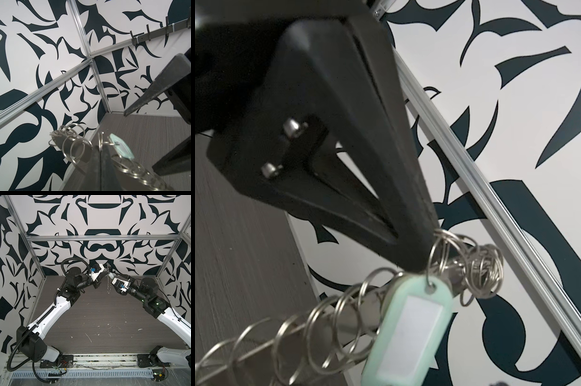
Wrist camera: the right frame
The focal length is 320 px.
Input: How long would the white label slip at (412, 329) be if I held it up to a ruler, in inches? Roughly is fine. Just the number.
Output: 1
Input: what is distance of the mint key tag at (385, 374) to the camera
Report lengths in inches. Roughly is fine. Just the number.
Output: 4
